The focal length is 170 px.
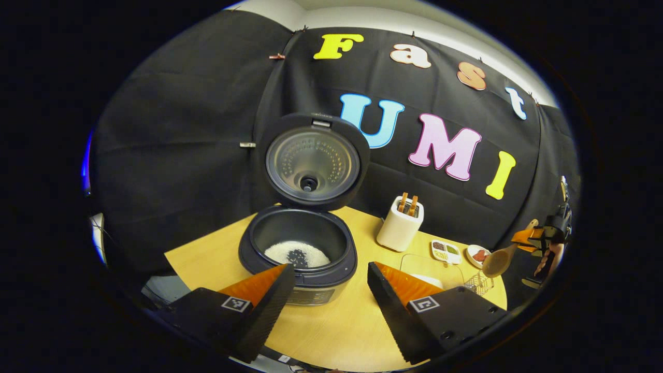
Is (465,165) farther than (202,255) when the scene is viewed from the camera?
Yes

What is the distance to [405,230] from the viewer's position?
502 mm

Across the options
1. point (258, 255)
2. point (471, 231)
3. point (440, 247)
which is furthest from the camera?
point (471, 231)

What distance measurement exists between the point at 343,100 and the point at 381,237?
2.481 feet

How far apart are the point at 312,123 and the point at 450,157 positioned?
713 millimetres

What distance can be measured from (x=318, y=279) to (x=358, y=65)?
1.051 metres

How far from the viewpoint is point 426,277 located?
391 millimetres

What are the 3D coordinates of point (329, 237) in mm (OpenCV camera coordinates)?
(-10, 129, 379)

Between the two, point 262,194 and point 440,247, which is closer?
point 440,247

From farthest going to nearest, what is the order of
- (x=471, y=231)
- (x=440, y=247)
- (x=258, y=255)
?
1. (x=471, y=231)
2. (x=440, y=247)
3. (x=258, y=255)

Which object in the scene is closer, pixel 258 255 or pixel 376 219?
pixel 258 255

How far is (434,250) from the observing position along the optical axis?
54.5 cm

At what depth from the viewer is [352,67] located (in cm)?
67.4

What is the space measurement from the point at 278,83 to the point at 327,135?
88.4cm

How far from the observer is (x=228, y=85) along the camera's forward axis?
0.560 meters

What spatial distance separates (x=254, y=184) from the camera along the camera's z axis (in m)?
0.934

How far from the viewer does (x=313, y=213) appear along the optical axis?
15.35 inches

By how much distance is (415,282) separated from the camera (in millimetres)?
92

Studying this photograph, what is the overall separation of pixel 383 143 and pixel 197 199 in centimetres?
100.4

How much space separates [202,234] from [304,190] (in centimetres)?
81.2

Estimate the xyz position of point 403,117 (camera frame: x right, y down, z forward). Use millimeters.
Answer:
(335, -394, 678)

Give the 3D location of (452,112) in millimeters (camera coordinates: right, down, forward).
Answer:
(582, -424, 565)

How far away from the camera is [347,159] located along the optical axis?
333 mm
